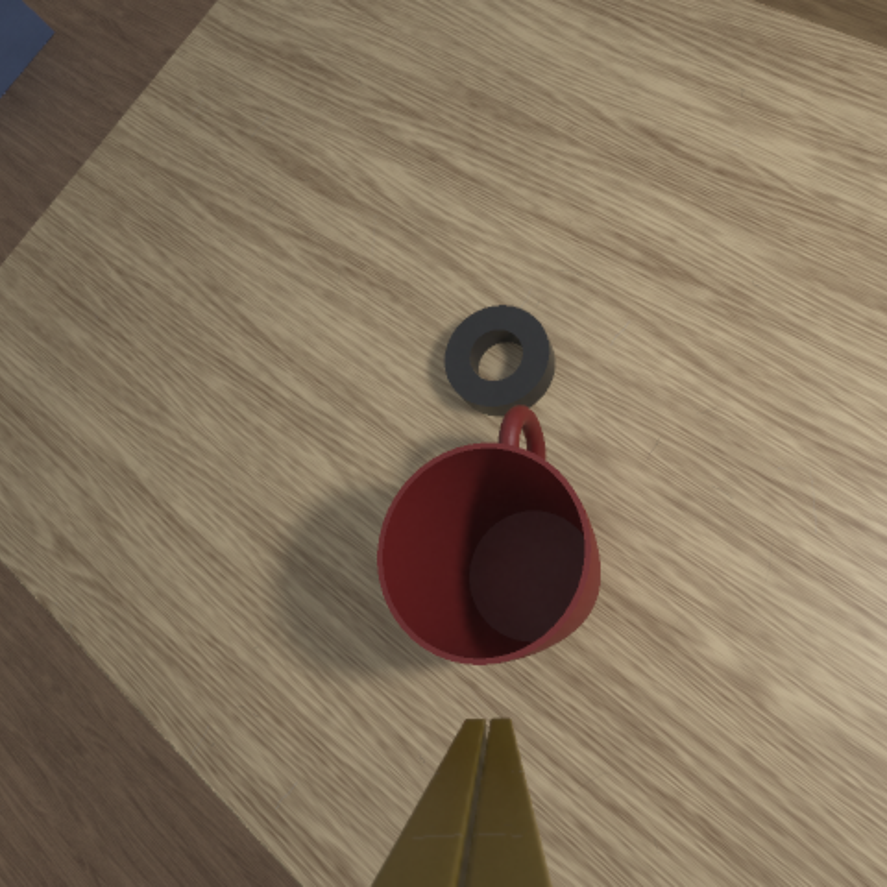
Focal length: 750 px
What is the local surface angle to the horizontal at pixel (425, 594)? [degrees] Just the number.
85

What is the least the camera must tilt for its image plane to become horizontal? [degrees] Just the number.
25

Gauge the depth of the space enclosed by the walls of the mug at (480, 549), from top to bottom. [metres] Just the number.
0.102

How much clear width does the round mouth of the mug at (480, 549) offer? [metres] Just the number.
0.089

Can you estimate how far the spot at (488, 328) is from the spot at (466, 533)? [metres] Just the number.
0.122

